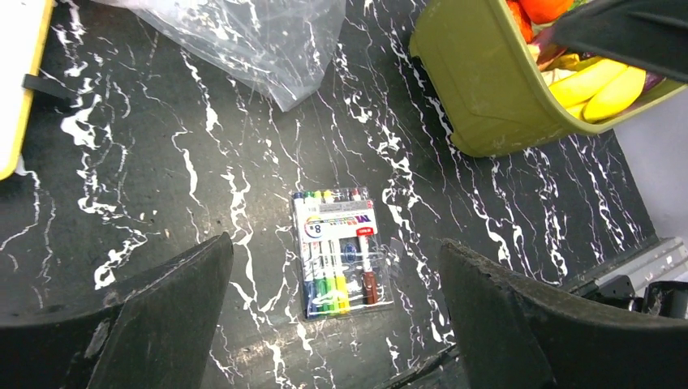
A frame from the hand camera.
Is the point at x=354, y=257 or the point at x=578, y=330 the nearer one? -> The point at x=578, y=330.
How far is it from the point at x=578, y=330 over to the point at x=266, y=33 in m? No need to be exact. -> About 0.46 m.
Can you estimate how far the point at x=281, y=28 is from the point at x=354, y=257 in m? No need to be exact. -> About 0.30 m.
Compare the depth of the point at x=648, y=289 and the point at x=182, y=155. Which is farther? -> The point at x=648, y=289.
